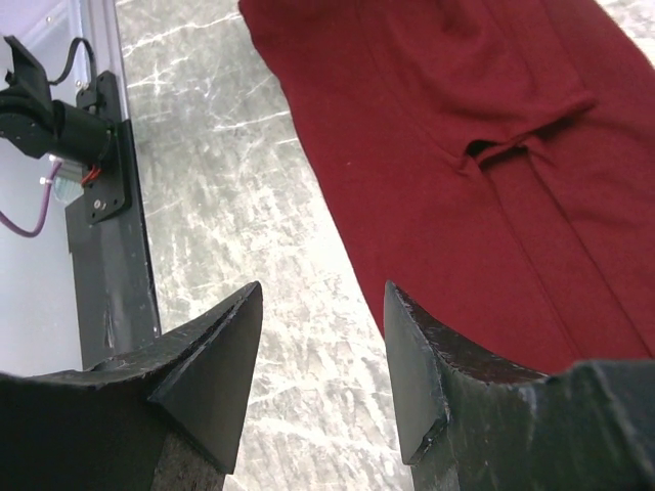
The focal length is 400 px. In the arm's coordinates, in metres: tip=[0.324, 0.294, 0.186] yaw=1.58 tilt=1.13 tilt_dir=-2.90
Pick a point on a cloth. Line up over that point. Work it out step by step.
Cloth: at (476, 133)
Where the gripper would land: (427, 309)
Error right in the picture ≈ 0.043 m
Error up in the picture ≈ 0.128 m
Picture right, in the arm's axes = (cos(yaw), sin(yaw)) = (cos(1.58), sin(1.58)) = (-0.009, 1.000)
Picture up, in the arm's axes = (-sin(yaw), cos(yaw)) = (-1.000, -0.009)
Move = error right * picture right + error up * picture up = 0.043 * (-0.009, 1.000) + 0.128 * (-1.000, -0.009) = (-0.128, 0.042) m
Goal = tip + move = (0.324, 0.294) + (-0.128, 0.042) = (0.196, 0.336) m
Distance to move = sqrt((-0.128)^2 + 0.042^2) = 0.135 m
Lined up before the move (within 0.02 m)? 0.135 >= 0.02, so no
